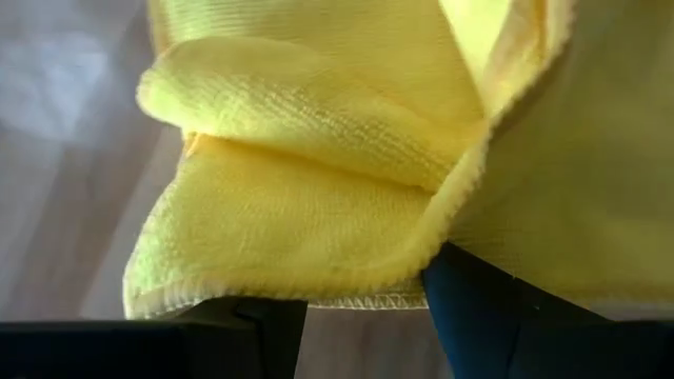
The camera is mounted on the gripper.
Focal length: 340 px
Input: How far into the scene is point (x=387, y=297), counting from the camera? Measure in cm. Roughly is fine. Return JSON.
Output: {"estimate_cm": 10}
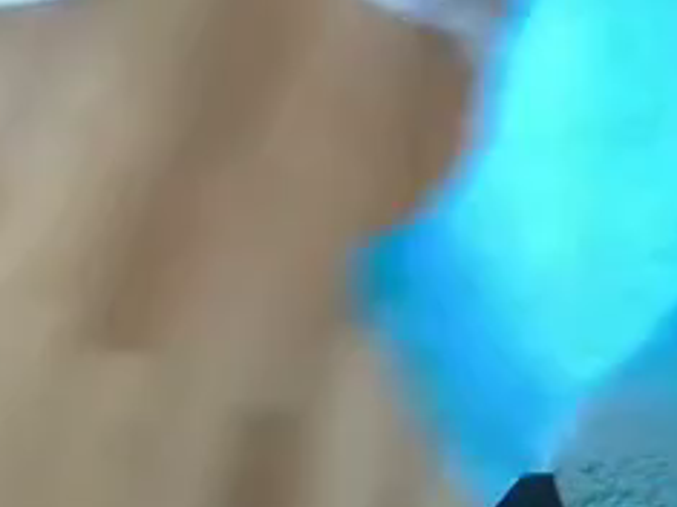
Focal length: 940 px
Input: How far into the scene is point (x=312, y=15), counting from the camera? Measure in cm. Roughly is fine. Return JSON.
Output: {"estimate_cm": 55}
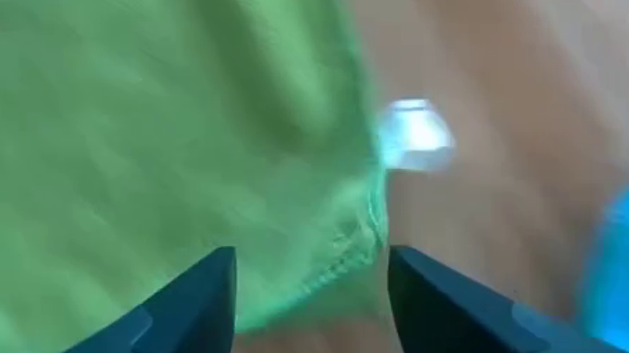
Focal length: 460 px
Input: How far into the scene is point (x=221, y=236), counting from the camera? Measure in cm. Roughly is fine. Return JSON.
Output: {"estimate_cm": 16}
